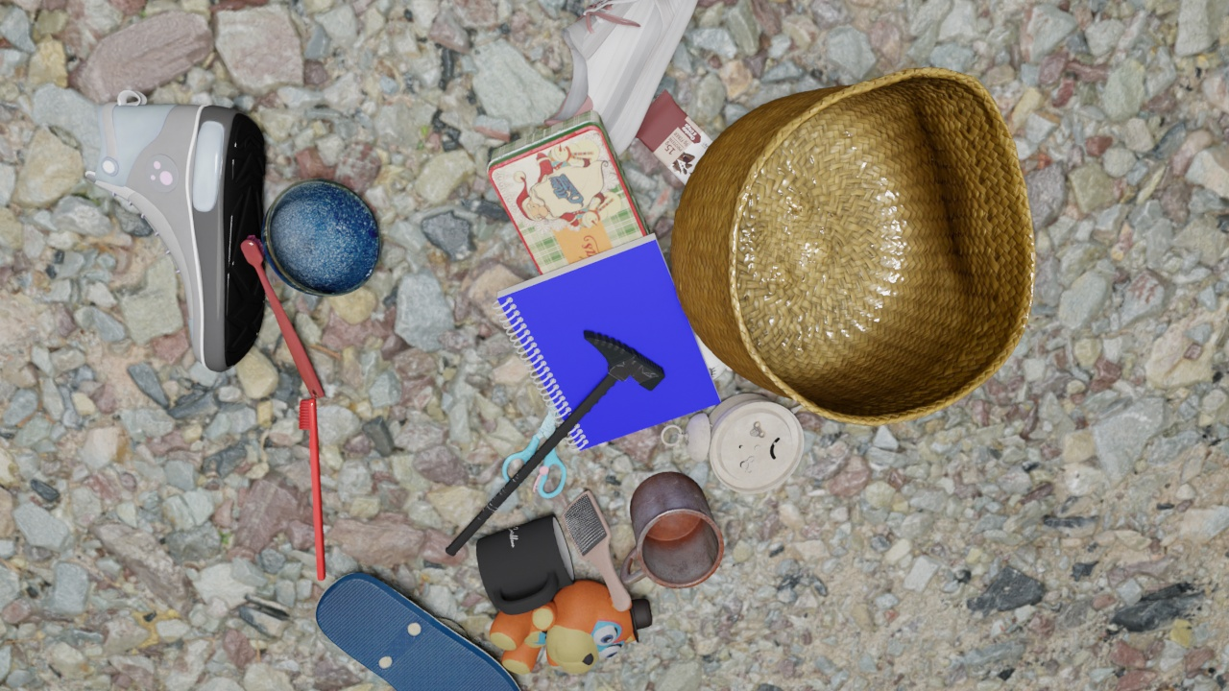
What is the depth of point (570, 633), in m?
0.926
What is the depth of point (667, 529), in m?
0.899
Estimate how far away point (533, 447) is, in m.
0.953
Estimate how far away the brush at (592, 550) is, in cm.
94.0
